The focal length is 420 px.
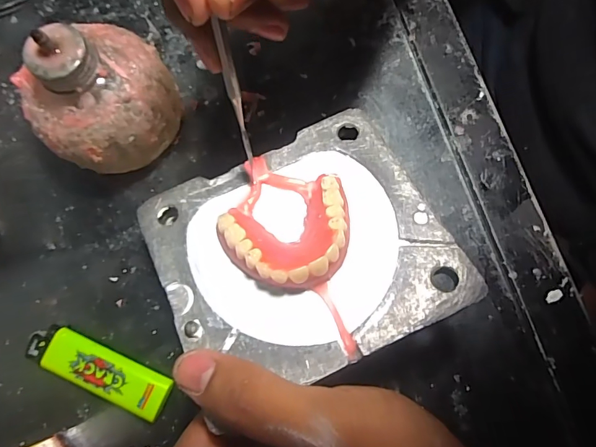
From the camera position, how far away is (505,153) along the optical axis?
0.834 ft

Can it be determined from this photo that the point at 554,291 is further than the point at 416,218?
Yes

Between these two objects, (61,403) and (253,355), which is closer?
(253,355)

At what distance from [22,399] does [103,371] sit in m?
0.05

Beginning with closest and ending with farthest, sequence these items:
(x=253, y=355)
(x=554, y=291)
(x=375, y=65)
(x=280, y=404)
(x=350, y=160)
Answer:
(x=280, y=404) < (x=253, y=355) < (x=350, y=160) < (x=554, y=291) < (x=375, y=65)

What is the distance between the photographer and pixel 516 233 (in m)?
0.24

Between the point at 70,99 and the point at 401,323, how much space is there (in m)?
0.19

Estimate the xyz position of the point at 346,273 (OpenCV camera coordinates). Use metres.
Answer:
(0.022, 0.022, 0.187)

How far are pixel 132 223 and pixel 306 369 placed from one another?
141 millimetres

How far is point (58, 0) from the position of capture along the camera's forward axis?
0.908 ft

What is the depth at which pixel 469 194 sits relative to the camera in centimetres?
25.0

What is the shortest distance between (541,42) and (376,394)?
0.35 metres

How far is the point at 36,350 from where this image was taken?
0.720ft

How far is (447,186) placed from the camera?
9.85 inches

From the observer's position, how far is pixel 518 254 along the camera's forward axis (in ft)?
0.79

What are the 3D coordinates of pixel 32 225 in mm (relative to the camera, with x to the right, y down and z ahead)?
(-158, 1, 249)

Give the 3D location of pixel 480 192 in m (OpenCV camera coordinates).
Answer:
(0.109, -0.018, 0.250)

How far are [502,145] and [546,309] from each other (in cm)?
9.9

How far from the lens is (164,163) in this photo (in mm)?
254

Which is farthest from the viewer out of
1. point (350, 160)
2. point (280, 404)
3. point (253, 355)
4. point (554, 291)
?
point (554, 291)

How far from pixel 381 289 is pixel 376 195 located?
0.153 ft

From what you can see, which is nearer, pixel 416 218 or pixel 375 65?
pixel 416 218

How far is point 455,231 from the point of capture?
0.800ft
